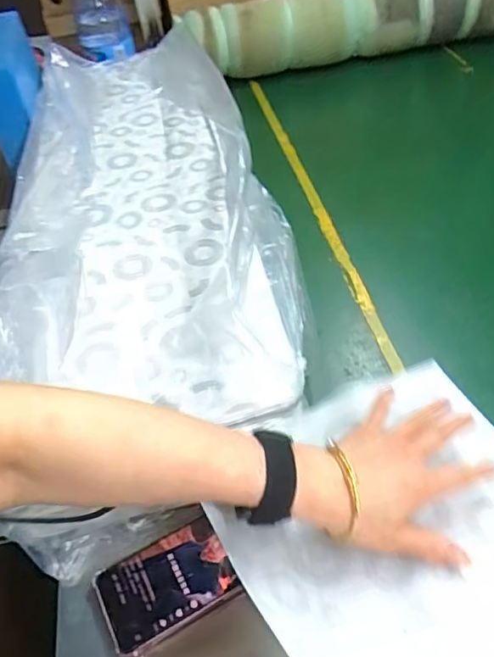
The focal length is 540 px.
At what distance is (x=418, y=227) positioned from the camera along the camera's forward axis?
53.89 inches

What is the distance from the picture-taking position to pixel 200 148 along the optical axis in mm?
870

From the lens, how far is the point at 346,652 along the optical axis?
331 mm

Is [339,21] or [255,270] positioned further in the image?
[339,21]

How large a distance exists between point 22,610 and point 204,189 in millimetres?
626

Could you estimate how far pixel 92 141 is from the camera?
89.8 centimetres

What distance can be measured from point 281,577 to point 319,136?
1.194 meters

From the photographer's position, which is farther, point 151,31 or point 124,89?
point 151,31

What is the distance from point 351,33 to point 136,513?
1.199m

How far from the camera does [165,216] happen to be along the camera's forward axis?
74.1 centimetres

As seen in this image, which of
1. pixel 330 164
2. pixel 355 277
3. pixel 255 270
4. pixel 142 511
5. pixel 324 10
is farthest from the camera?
pixel 330 164

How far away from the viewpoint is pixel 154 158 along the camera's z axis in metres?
0.866

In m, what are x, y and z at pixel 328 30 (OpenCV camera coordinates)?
(0.189, -0.685, 1.263)

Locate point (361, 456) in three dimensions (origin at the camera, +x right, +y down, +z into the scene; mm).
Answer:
(83, 93, 386)

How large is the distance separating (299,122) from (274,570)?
3.904ft

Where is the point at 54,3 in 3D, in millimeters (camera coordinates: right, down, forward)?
(-435, -737, 1282)

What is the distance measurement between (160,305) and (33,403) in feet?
1.102

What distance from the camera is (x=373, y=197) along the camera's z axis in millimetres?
1371

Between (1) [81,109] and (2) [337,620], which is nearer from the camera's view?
(2) [337,620]

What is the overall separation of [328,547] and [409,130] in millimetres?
1190

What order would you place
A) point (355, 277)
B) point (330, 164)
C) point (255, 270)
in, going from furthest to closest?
1. point (330, 164)
2. point (355, 277)
3. point (255, 270)

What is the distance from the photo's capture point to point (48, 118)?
3.160 ft

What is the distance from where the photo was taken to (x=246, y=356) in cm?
51.1
